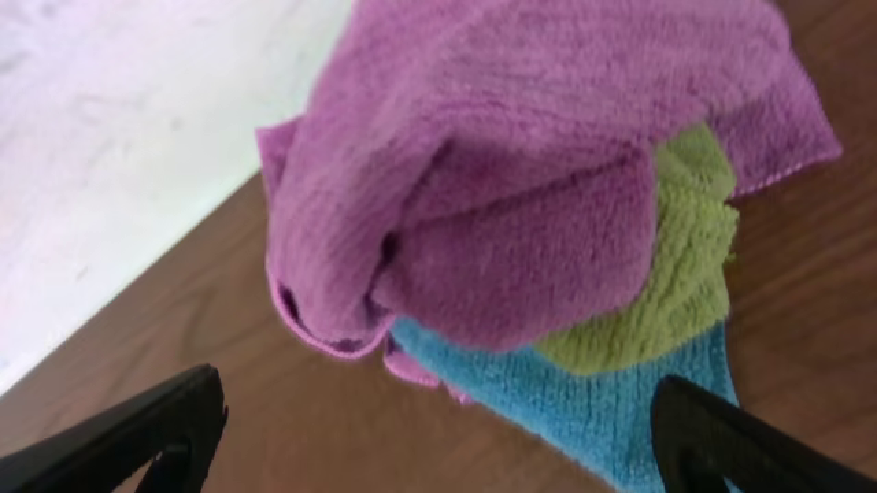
How far sideways must you move the gripper to be aligned with the cloth @ (x=680, y=306), in cm? Number only. Use signs: + is right. Answer: 6.7
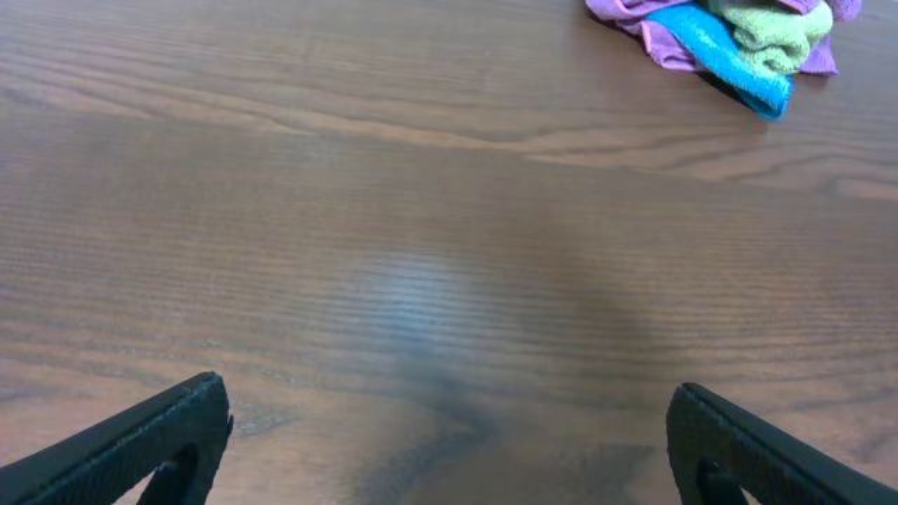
How far sideways must you move the gripper to be aligned with the cloth @ (x=699, y=30), in cm? Number only. Count right as positive. Answer: 20.7
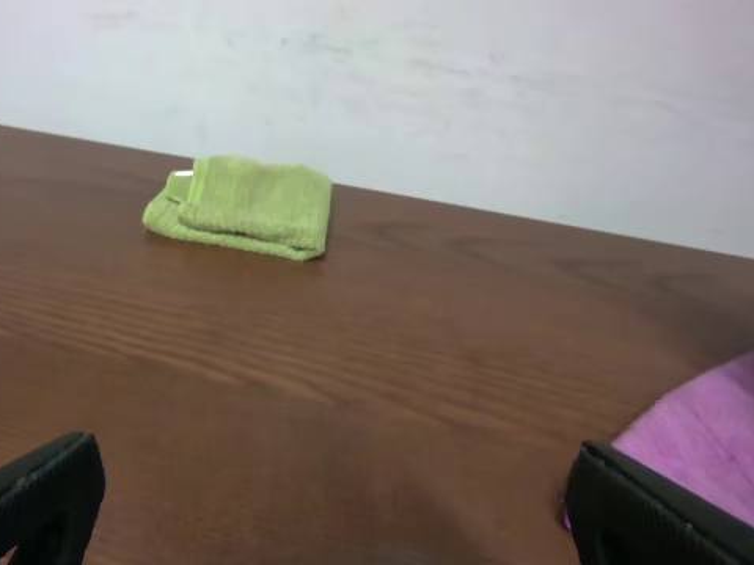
How far sideways must you move the gripper to be aligned with the cloth @ (x=250, y=206), in cm? Number only. Use signs: + is right. Answer: -7.8
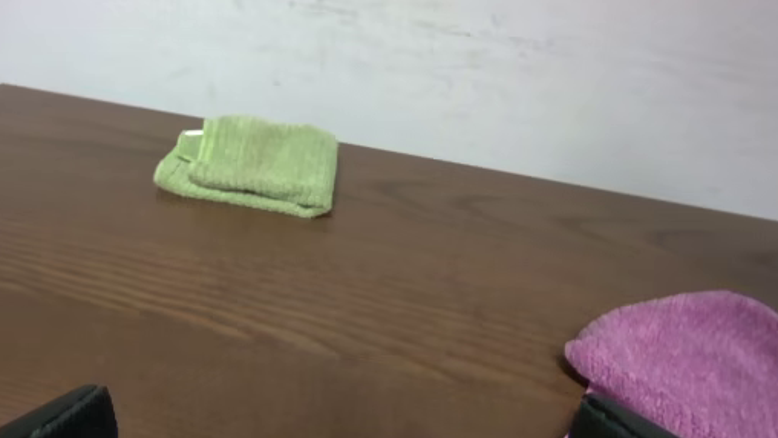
How far sideways must you move the gripper to be aligned with the cloth @ (x=697, y=359), in cm? Number only. Positive means right. Answer: 25.7
